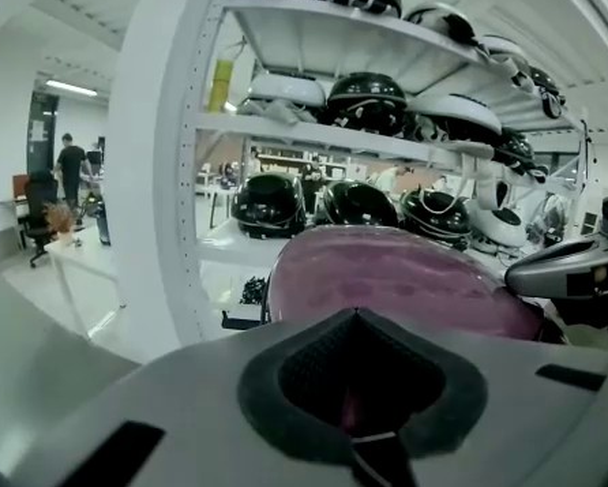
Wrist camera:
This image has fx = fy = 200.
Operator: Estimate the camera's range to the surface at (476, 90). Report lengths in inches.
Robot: 24.5
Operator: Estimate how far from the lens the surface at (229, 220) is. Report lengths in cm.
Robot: 96.7
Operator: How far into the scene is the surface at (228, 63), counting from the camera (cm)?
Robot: 50.5
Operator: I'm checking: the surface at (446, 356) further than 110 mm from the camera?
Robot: no
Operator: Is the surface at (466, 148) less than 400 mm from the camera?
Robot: no
